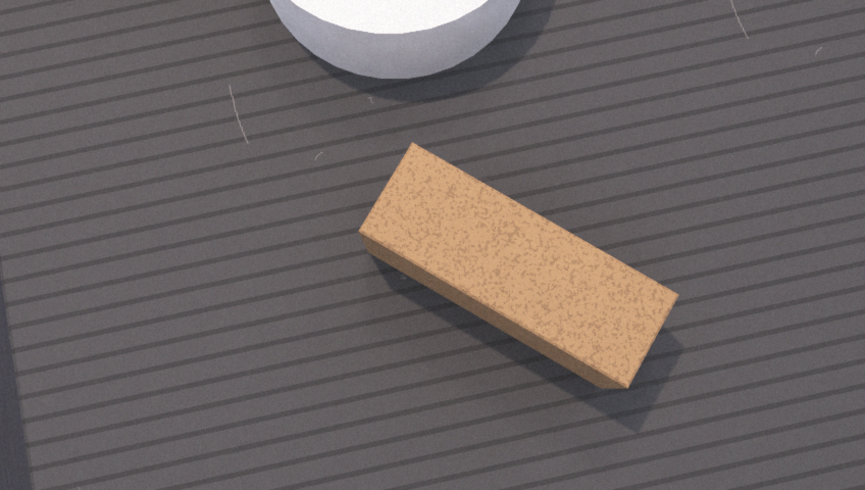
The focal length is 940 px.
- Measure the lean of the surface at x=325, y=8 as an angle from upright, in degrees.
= 90
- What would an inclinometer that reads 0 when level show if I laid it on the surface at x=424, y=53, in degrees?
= 90
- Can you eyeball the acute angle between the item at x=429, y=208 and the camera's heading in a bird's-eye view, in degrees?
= 60
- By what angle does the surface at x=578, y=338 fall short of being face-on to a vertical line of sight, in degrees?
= 0
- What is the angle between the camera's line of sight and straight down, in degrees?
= 9
